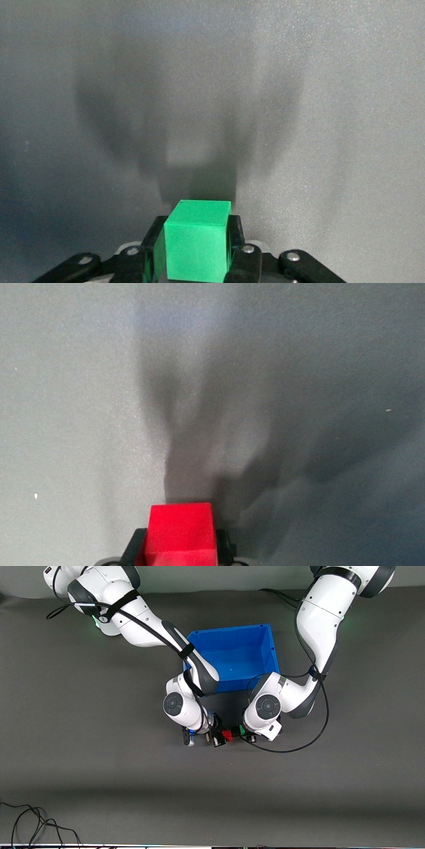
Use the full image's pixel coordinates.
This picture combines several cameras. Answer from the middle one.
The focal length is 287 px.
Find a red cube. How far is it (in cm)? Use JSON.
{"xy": [181, 557], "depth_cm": 13.2}
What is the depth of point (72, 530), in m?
0.203
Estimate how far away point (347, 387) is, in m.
0.129
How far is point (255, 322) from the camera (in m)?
0.120
